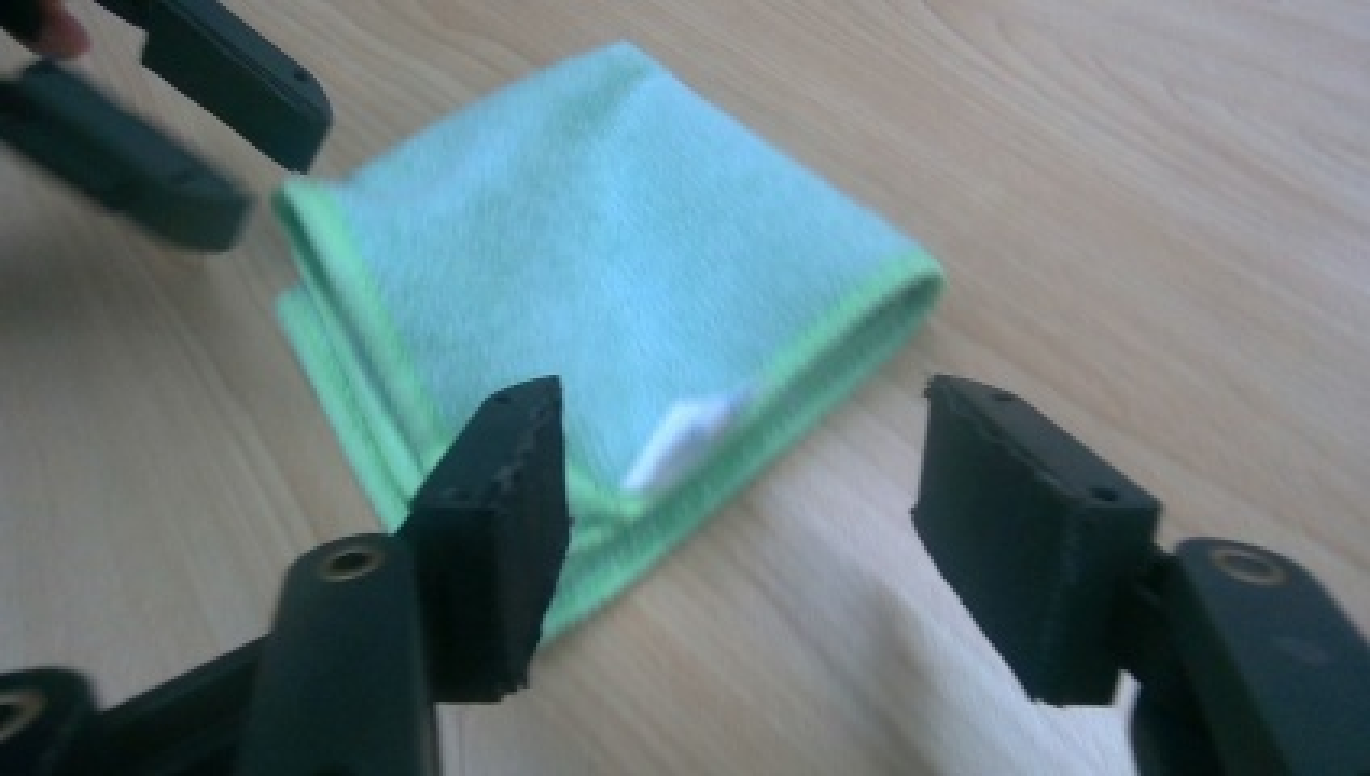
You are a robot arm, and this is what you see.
Now find how far the green cloth located at (583, 237) is from the small white tag located at (696, 421). Measure in cm. -> 6.0 centimeters.
Please tell me whether the small white tag or the green cloth is farther from the camera. -> The green cloth.
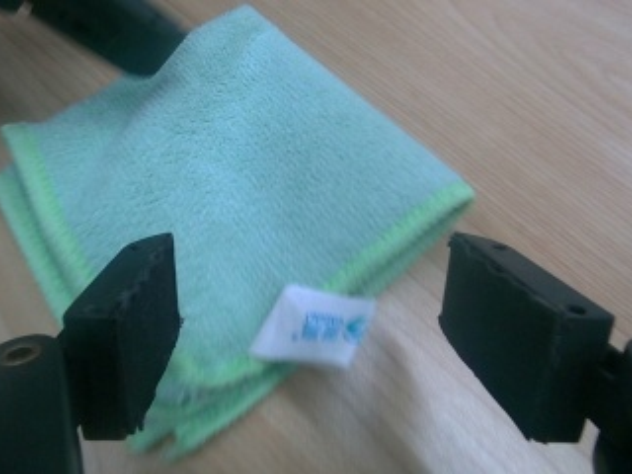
Now find how far the small white tag located at (313, 330) is from the cloth located at (230, 153). Measure in cm. -> 6.8 centimeters.
Please tell me whether the cloth or the small white tag is farther from the camera. -> The cloth.
